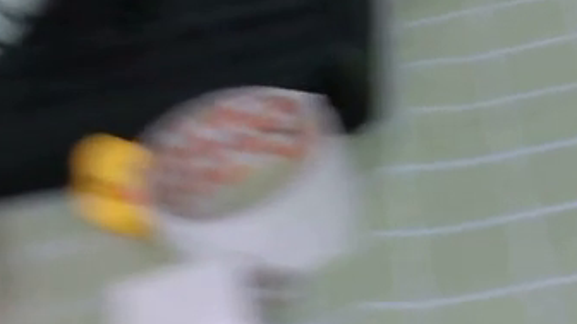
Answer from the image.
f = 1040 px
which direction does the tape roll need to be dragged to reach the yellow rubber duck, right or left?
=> left
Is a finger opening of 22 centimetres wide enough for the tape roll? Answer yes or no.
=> yes
